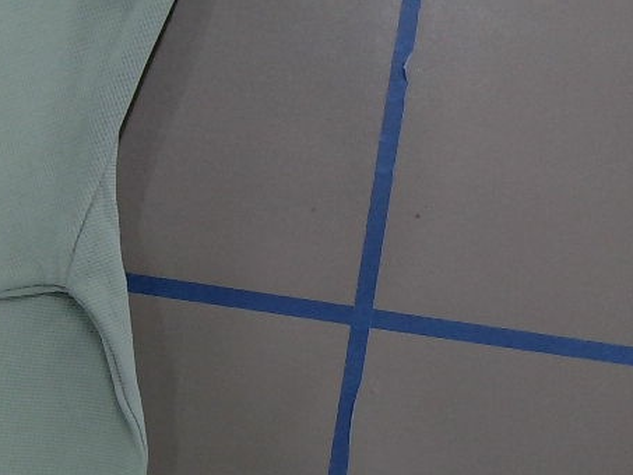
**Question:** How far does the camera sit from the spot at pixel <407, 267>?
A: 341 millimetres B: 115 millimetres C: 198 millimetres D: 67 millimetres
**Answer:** A

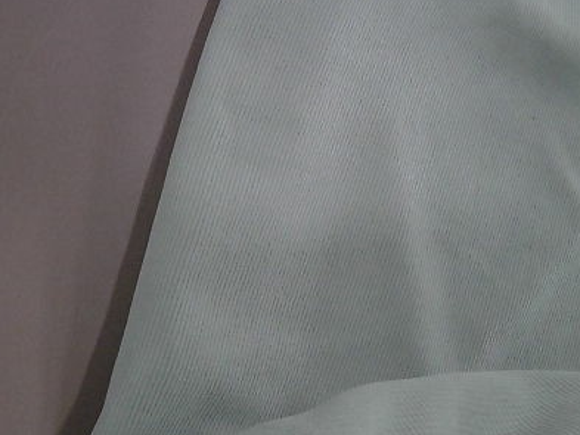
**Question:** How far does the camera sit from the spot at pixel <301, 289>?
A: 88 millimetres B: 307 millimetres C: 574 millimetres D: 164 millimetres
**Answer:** B

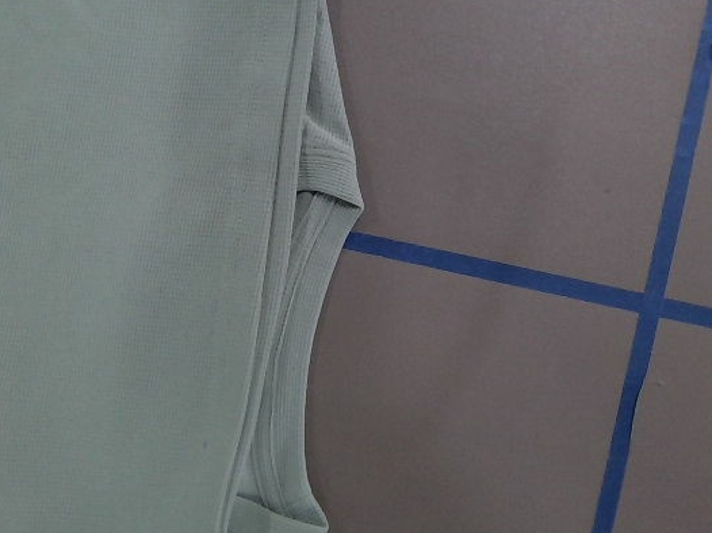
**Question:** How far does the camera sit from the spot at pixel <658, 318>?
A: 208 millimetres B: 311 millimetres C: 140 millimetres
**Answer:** B

